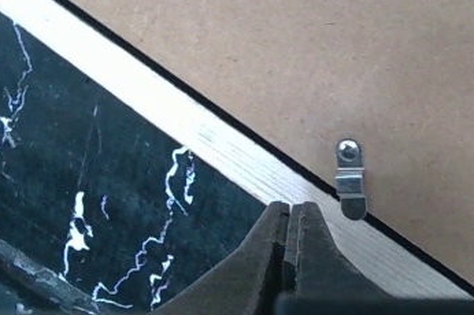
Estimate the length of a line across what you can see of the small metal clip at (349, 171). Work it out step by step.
Real size ≈ 2.2 cm
Edges: (347, 138), (353, 218)
Size in pixels = √((353 − 347)² + (218 − 138)²) = 80 px
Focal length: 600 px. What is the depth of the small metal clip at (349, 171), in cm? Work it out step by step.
Distance = focal length × real size / size in pixels = 600 × 2.2 / 80 = 16.5 cm
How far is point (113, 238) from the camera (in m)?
0.23
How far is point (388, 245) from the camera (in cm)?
16.6
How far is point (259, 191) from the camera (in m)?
0.17
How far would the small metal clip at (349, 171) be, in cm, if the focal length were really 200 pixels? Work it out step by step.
Distance = focal length × real size / size in pixels = 200 × 2.2 / 80 = 5.5 cm
